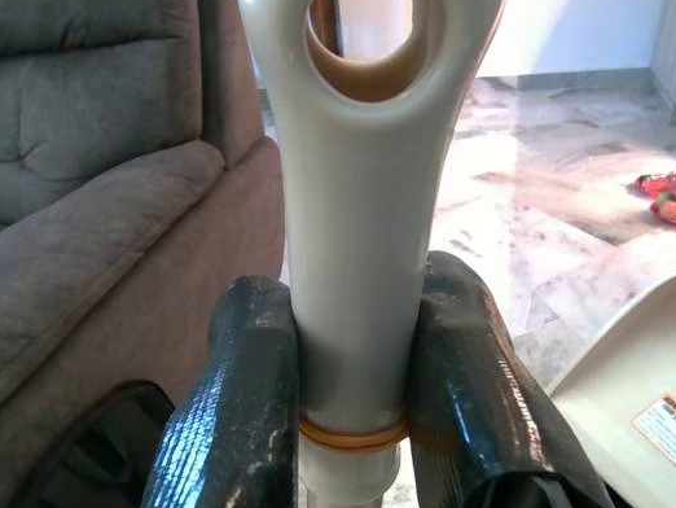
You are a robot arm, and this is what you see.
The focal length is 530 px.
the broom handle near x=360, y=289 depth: 7.3 cm
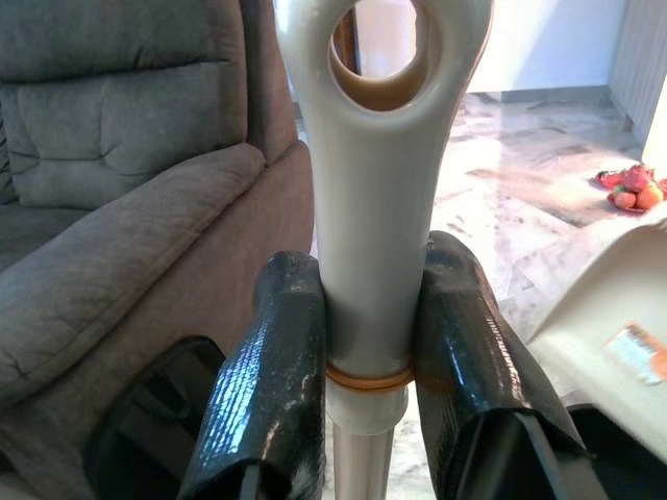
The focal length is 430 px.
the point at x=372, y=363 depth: 8.8 cm
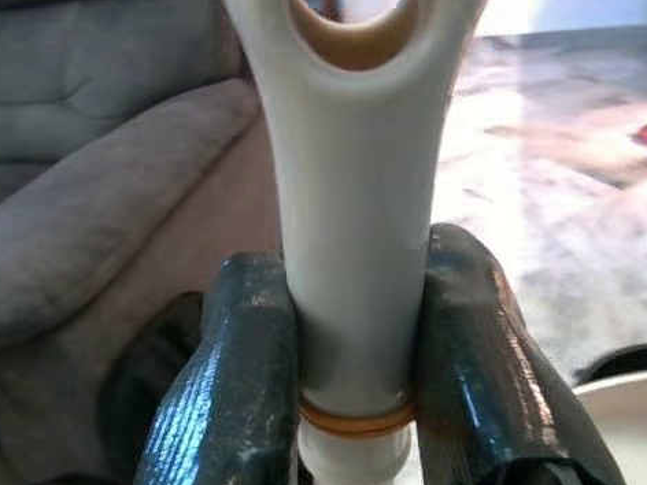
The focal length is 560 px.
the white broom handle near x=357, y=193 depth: 6.7 cm
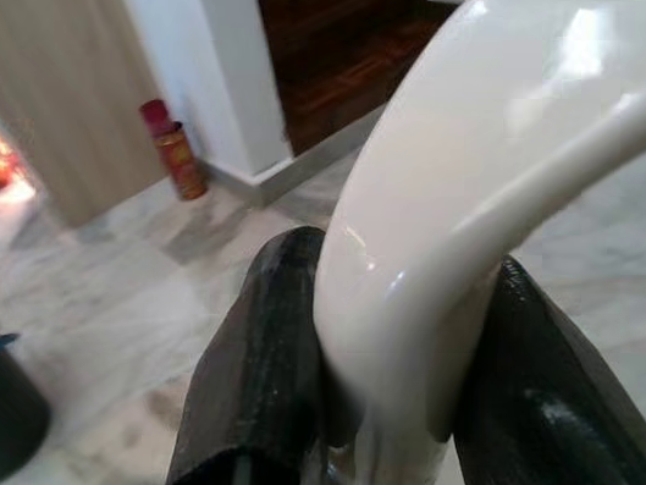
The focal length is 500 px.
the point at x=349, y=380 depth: 6.1 cm
